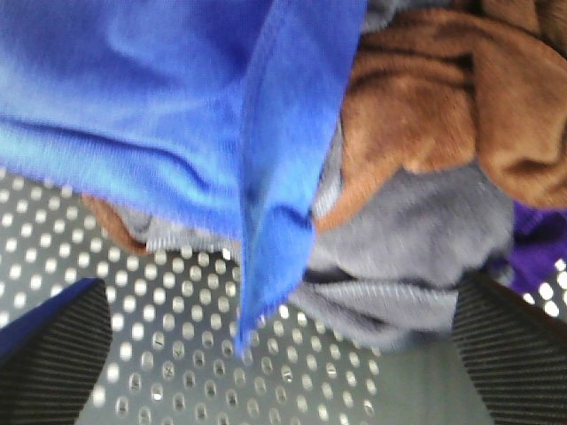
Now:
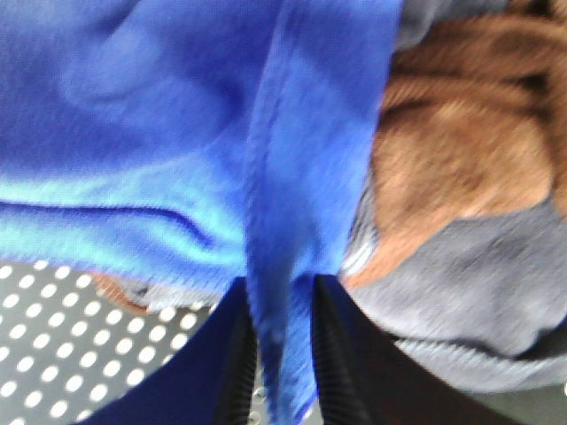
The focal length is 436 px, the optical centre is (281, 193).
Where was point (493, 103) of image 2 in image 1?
[435, 76]
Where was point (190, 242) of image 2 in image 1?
[190, 184]
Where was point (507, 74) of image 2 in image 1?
[446, 54]
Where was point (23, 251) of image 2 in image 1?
[55, 170]
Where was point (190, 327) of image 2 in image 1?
[180, 271]
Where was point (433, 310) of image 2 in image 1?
[384, 252]
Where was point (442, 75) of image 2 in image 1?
[399, 54]
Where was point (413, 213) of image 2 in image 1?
[371, 162]
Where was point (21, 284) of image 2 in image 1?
[36, 218]
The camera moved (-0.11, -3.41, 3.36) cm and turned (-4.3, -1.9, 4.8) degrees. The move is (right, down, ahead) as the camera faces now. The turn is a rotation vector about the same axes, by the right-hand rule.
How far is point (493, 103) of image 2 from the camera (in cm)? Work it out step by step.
Same point in image 1: (435, 76)
Lens distortion: small
With the camera's turn undone = (435, 76) rotated by (4.3, 1.9, -4.8) degrees = (443, 25)
Disparity in y = 25 - 103 = -78 px
Pixels from centre = 25 - 193 = -168 px
Depth = (focal length × move down - pixels from centre × move ahead) / disparity = (436 × (-3.41) - (-168) × 3.36) / (-78) = (-1486.76 - (-564.48)) / (-78) = -922.28 / (-78) = 11.8 cm
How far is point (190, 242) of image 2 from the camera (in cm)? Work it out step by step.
Same point in image 1: (190, 184)
Lens distortion: small
With the camera's turn undone = (190, 184) rotated by (4.3, 1.9, -4.8) degrees = (203, 158)
Disparity in y = 158 - 242 = -84 px
Pixels from centre = 158 - 193 = -35 px
Depth = (focal length × move down - pixels from centre × move ahead) / disparity = (436 × (-3.41) - (-35) × 3.36) / (-84) = (-1486.76 - (-117.6)) / (-84) = -1369.16 / (-84) = 16.3 cm
